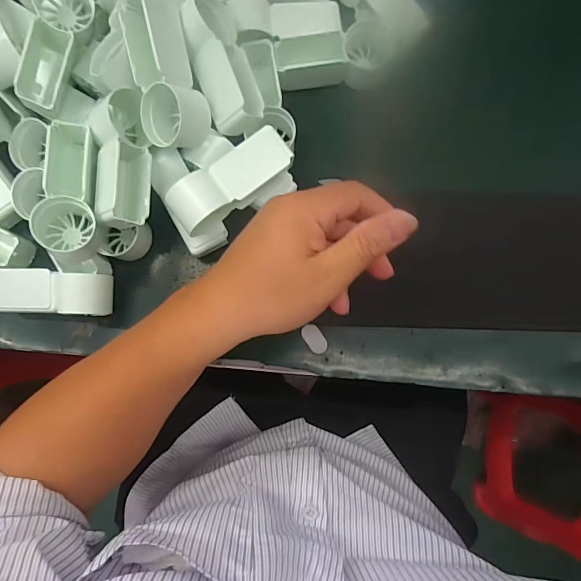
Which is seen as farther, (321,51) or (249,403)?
(249,403)

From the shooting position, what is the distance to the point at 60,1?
0.323 metres

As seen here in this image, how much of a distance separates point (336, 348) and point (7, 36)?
0.333 m

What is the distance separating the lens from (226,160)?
297 mm

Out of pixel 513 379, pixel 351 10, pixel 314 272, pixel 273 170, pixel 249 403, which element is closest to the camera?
pixel 314 272

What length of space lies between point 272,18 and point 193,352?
272 mm

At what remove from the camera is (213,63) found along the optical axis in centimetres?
29.9

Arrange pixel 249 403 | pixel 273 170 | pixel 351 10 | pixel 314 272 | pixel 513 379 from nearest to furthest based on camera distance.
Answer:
pixel 314 272 < pixel 273 170 < pixel 513 379 < pixel 351 10 < pixel 249 403

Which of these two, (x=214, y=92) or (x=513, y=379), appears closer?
(x=214, y=92)

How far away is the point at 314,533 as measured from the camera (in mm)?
290

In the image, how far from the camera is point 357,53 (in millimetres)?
363

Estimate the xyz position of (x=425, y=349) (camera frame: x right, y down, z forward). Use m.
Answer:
(0.111, 0.049, 0.341)

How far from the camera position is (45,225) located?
29.6 centimetres

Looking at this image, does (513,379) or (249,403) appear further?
(249,403)

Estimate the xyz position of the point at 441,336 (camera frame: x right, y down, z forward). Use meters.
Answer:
(0.124, 0.038, 0.341)

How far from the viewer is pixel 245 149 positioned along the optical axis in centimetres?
29.7

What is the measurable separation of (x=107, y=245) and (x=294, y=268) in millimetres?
192

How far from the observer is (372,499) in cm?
30.4

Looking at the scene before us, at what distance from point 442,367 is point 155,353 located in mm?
226

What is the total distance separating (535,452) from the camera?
1.054m

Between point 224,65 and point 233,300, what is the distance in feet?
0.572

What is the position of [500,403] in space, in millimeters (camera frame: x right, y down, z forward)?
(478, 259, 938)

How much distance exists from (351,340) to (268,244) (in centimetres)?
14.2
